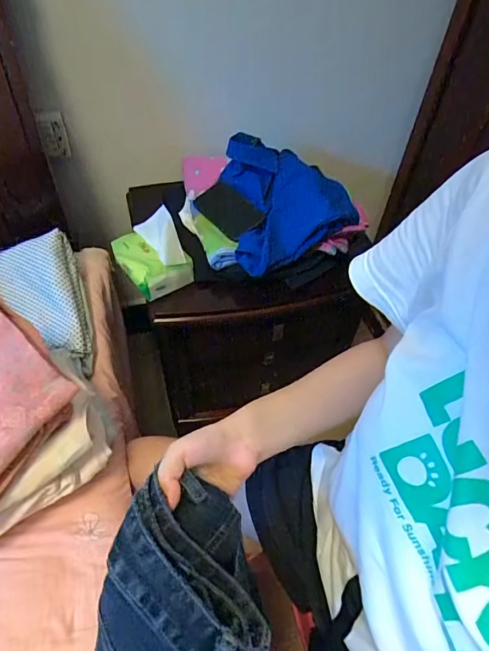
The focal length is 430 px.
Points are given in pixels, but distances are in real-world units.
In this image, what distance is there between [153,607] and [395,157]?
1152 millimetres

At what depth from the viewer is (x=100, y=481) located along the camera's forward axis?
61.6 cm

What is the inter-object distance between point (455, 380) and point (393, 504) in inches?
3.95

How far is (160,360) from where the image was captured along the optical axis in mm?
854

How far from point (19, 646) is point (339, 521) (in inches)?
15.64

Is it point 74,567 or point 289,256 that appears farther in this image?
point 289,256

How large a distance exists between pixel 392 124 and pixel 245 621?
3.563ft

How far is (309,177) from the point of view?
862mm

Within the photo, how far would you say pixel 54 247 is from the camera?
753mm

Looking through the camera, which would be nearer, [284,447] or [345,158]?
[284,447]

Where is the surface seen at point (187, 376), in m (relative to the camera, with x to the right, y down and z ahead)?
(-0.119, 0.108, 0.912)

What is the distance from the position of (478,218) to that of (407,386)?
0.366 feet

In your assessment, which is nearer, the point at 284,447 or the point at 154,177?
the point at 284,447

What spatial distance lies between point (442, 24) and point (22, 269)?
0.982 m

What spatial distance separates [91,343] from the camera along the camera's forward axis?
72.1 cm

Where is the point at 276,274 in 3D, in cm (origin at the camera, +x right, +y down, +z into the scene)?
(5.9, -9.3, 79.5)

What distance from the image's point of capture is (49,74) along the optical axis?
2.106ft

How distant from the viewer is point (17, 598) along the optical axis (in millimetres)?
520

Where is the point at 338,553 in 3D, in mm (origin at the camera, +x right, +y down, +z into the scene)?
(98, 237, 451)

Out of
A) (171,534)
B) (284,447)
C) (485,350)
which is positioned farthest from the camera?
(284,447)

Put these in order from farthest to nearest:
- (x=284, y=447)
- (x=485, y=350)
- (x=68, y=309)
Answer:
(x=68, y=309) > (x=284, y=447) > (x=485, y=350)

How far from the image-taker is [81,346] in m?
0.707

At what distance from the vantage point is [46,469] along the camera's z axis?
19.88 inches
